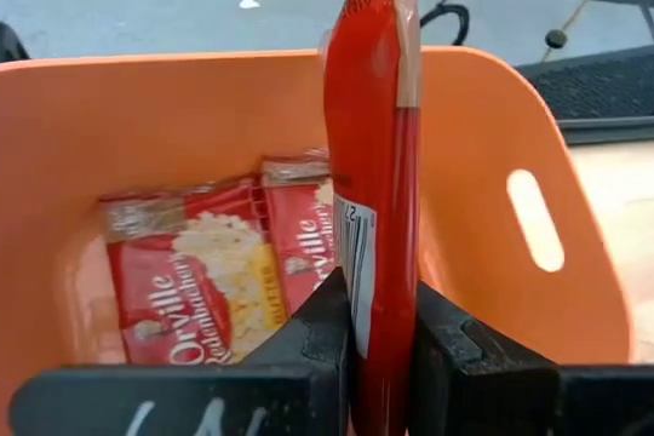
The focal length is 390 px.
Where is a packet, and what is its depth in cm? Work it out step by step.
Pixel: (190, 250)
Opposite edges: (116, 289), (274, 263)
Size in pixels = sqrt((274 - 116)^2 + (289 - 263)^2) = 160 px
Real size: about 8.8 cm
Depth = focal length * real size / size in pixels = 390 * 8.8 / 160 = 21.5 cm
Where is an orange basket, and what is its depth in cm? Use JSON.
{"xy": [72, 131], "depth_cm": 15.9}
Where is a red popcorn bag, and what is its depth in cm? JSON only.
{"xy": [296, 176], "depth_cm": 25.1}
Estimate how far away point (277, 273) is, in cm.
23.8
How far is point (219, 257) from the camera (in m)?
0.230
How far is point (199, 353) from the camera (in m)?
0.215
